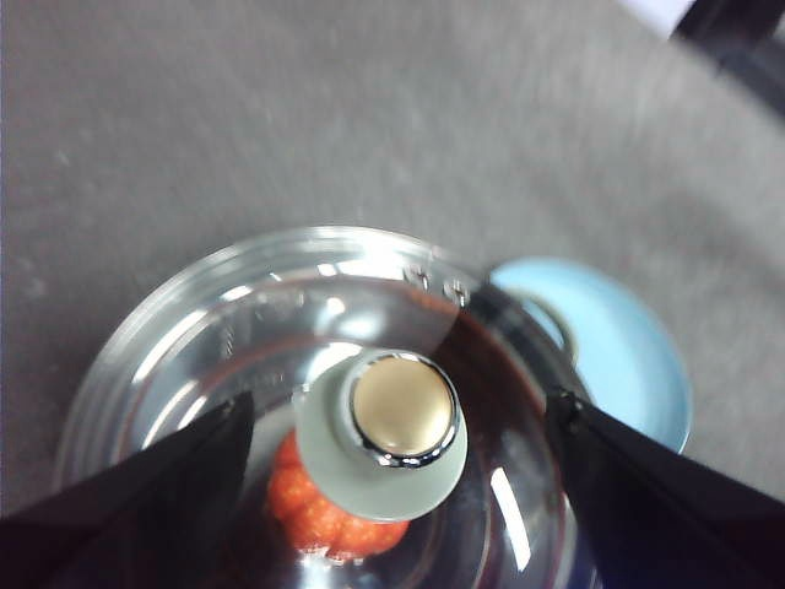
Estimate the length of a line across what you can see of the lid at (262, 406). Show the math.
Actual size ≈ 22.4 cm
Edges: (73, 406), (543, 408)
Apparent size = √((543 - 73)² + (408 - 406)²) = 470 px
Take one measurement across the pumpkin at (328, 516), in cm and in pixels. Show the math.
Actual size ≈ 6.3 cm
Edges: (272, 472), (375, 554)
Apparent size = √((375 - 272)² + (554 - 472)²) = 132 px
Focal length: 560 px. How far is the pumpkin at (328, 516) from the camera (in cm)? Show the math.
Depth = focal length × actual size / apparent size = 560 × 6.3 / 132 = 26.7 cm
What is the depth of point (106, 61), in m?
0.53
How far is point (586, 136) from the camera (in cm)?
67.0
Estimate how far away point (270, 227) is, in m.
0.47
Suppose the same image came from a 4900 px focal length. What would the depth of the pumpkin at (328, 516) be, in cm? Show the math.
Depth = focal length × actual size / apparent size = 4900 × 6.3 / 132 = 233.9 cm
